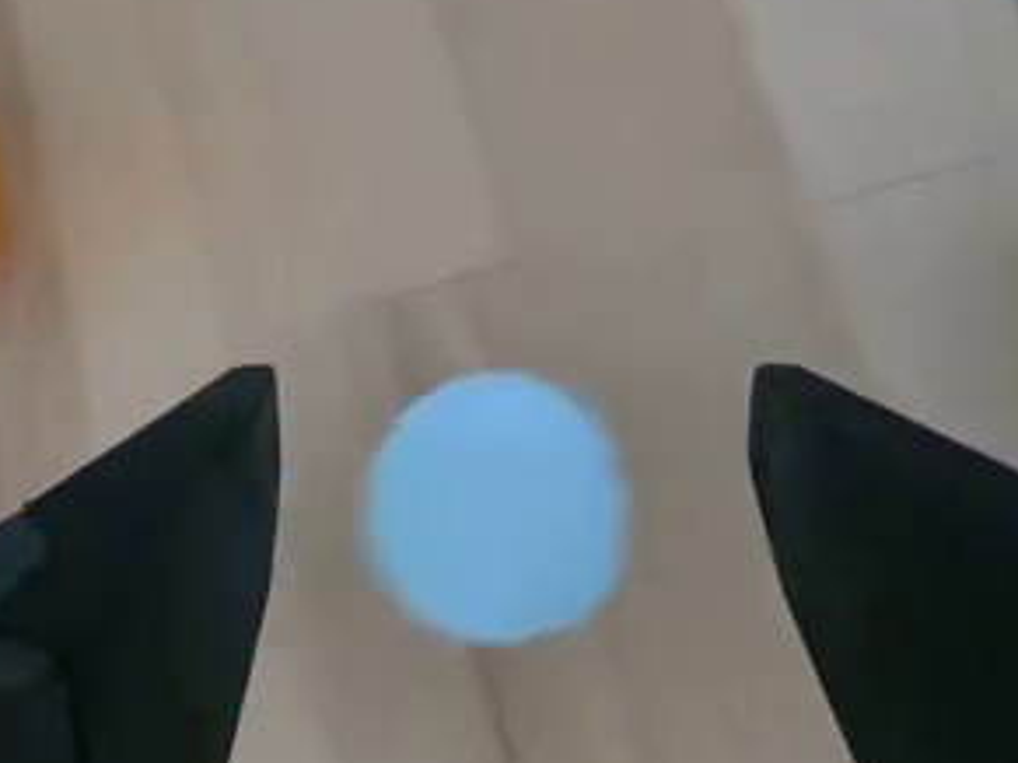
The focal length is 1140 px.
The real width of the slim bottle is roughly 2.7 centimeters.
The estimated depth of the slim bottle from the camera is 11.2 centimeters.
